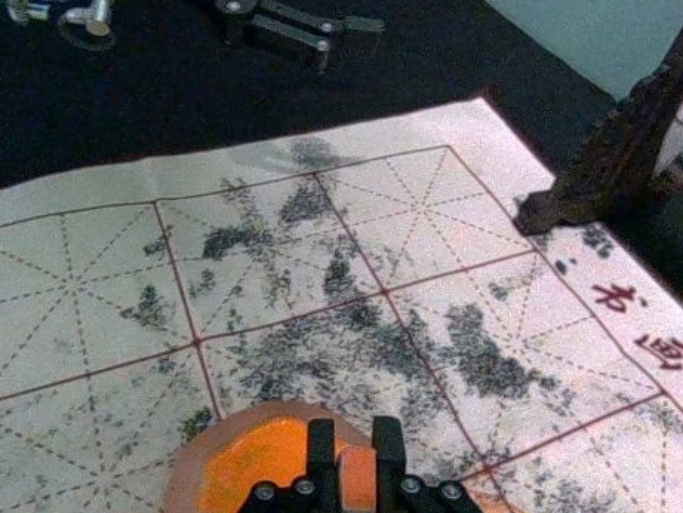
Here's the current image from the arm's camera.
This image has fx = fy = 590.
What distance separates point (88, 467) from the camera in cm? No need to be exact. Reply in plain English. -> Approximately 23 cm.
Compute the depth of point (553, 156) in camera coordinates. Report lengths in cm. No need to be exact. Reply in plain English. -> Estimated at 40 cm.
How much distance separates the camera from the block at pixel (356, 476) in cm? No need to be exact. Reply in plain English. -> The block at pixel (356, 476) sits about 15 cm away.
Tell me the distance from the viewpoint to point (181, 49). Report lengths in cm. No need to be exact. Reply in plain English. -> Close to 44 cm.
what depth is point (356, 46) at
Report lengths in cm. No need to be exact. Reply in plain English. -> The camera is 27 cm from point (356, 46).
Let me know whether point (107, 229) is farther from the camera than 68 cm. -> no
Along the viewing direction, how far away is point (218, 504) in cm? No need to be exact. Reply in plain English. -> It's roughly 21 cm from the lens.
